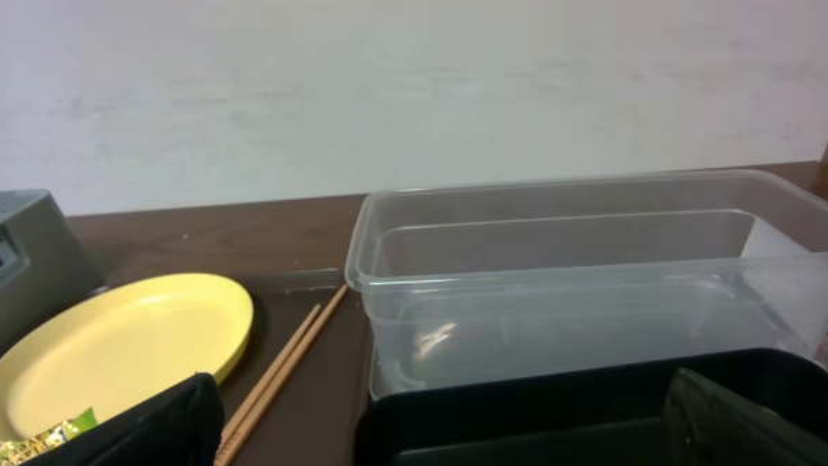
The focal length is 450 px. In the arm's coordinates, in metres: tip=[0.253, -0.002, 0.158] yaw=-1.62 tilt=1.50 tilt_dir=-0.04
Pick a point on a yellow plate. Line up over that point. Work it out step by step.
Yellow plate: pixel (156, 332)
Spot straight below the gripper: below the picture
Offset right in the picture ~ -0.257 m
Offset up in the picture ~ 0.235 m
Picture right, in the arm's axes = (cos(yaw), sin(yaw)) = (cos(-1.62), sin(-1.62)) = (-0.049, -0.999)
Picture up, in the arm's axes = (-sin(yaw), cos(yaw)) = (0.999, -0.049)
Move = offset right * picture right + offset up * picture up = -0.257 * (-0.049, -0.999) + 0.235 * (0.999, -0.049) = (0.247, 0.245) m
Goal = tip + move = (0.253, -0.002) + (0.247, 0.245) = (0.500, 0.243) m
Distance to move = sqrt(0.247**2 + 0.245**2) = 0.348 m
Lined up already (within 0.02 m)? 0.348 >= 0.02, so no
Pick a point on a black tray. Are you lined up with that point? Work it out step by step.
Black tray: pixel (556, 436)
Spot straight below the gripper: below the picture
Offset right in the picture ~ 0.057 m
Offset up in the picture ~ 0.114 m
Picture right, in the arm's axes = (cos(yaw), sin(yaw)) = (cos(-1.62), sin(-1.62)) = (-0.049, -0.999)
Picture up, in the arm's axes = (-sin(yaw), cos(yaw)) = (0.999, -0.049)
Move = offset right * picture right + offset up * picture up = 0.057 * (-0.049, -0.999) + 0.114 * (0.999, -0.049) = (0.111, -0.063) m
Goal = tip + move = (0.253, -0.002) + (0.111, -0.063) = (0.364, -0.065) m
Distance to move = sqrt(0.111**2 + (-0.063)**2) = 0.128 m
Lined up (within 0.02 m)? 0.128 >= 0.02, so no
